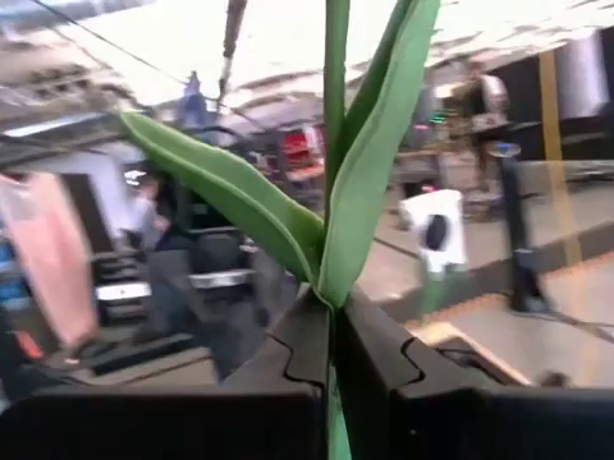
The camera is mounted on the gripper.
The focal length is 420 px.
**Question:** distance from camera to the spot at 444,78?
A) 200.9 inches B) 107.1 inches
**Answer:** A

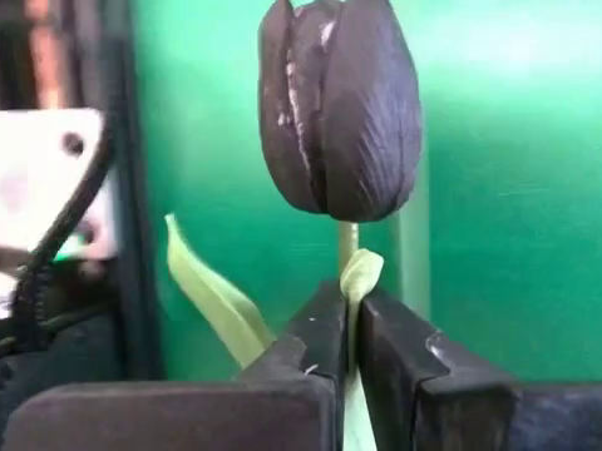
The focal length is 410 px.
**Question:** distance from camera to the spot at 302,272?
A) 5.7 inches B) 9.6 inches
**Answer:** A

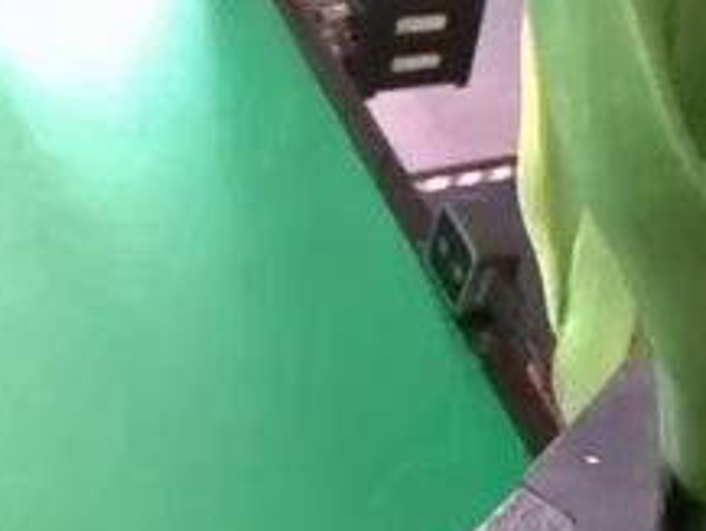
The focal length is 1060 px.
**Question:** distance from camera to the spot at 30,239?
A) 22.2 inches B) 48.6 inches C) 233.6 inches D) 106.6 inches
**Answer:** A

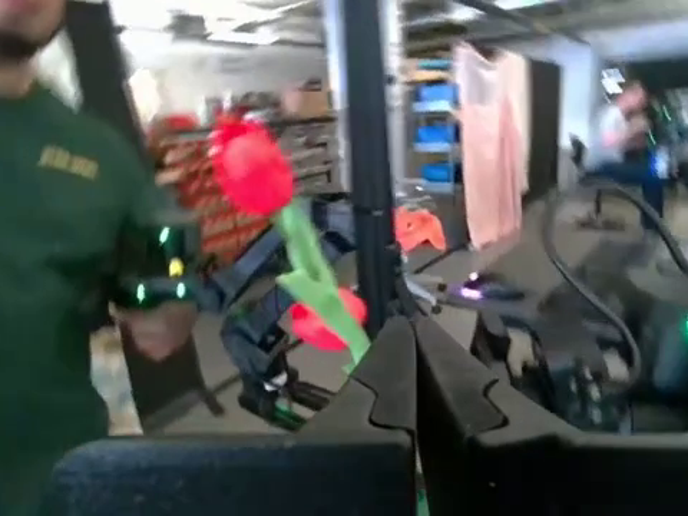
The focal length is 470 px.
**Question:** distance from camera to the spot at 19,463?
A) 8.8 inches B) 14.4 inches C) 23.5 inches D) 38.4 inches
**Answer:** C

